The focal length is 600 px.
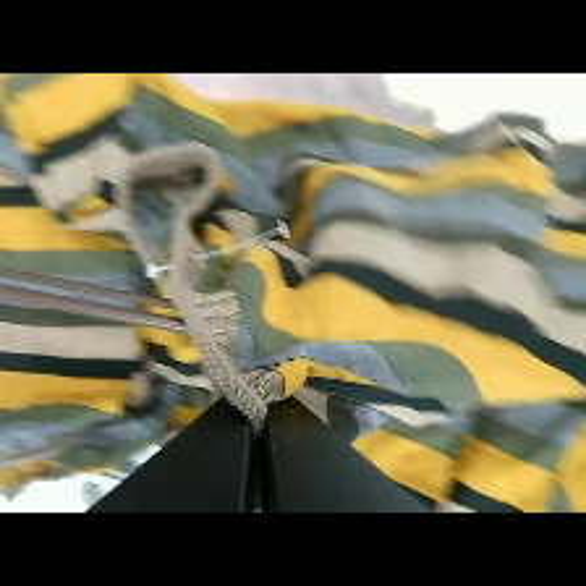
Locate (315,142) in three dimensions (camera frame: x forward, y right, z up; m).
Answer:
(0.355, 0.036, 0.107)

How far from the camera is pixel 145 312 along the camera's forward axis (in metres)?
0.41

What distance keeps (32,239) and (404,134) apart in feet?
0.83

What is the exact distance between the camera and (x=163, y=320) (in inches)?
16.15

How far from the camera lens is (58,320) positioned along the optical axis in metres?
0.42

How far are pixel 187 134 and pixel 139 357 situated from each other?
155 millimetres

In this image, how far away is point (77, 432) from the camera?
415 millimetres

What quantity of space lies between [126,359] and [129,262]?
0.07 metres

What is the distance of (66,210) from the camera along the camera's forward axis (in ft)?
1.21

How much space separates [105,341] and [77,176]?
0.12 metres

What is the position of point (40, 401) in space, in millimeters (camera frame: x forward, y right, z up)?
(424, -151, -55)

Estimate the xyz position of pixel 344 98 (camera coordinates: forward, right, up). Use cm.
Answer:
(36.8, 5.5, 13.9)

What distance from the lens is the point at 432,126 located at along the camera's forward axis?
1.169ft

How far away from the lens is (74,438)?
41.9 centimetres

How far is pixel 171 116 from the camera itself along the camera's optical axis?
0.37 meters

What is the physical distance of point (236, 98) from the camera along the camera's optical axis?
1.247 ft

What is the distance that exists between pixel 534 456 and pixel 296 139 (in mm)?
240

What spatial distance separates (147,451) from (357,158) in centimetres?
23.9
